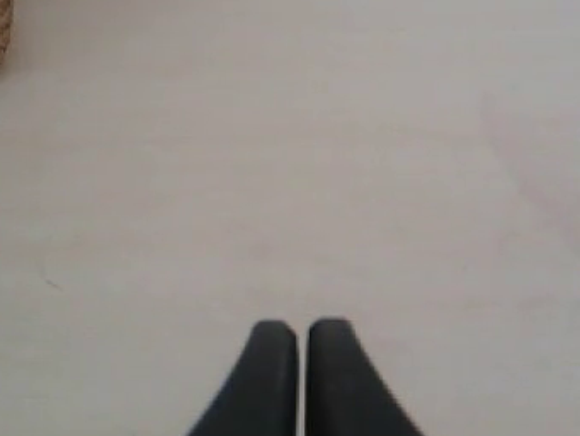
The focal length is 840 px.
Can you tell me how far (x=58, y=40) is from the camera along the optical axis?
56.5 cm

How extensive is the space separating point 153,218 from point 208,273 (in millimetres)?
50

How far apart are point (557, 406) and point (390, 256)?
10.1cm

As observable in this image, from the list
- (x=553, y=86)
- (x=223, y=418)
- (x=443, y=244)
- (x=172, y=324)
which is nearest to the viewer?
(x=223, y=418)

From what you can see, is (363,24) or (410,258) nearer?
(410,258)

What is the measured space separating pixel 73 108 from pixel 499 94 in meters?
0.254

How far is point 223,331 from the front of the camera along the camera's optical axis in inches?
14.12

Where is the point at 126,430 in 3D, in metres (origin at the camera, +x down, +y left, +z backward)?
(0.079, 0.061, -0.323)

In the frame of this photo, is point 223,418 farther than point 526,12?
No

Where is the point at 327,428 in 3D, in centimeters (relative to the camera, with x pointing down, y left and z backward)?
(2.2, -0.4, -9.0)

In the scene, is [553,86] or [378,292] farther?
[553,86]

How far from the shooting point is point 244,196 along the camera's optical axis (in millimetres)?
428

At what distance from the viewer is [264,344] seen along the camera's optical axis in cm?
10.8

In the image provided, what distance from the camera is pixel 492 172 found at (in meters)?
0.436

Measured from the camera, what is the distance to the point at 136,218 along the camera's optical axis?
0.418 m

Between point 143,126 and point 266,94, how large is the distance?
77 millimetres

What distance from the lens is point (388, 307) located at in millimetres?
366

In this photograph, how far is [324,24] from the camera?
57.2 cm

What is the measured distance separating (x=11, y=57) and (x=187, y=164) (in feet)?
0.578

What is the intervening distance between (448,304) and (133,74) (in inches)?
10.47

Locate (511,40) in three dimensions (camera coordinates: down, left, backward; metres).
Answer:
(-0.118, -0.147, -0.548)

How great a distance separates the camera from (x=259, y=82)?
51.5 cm

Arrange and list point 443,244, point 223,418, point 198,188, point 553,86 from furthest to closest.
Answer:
point 553,86
point 198,188
point 443,244
point 223,418
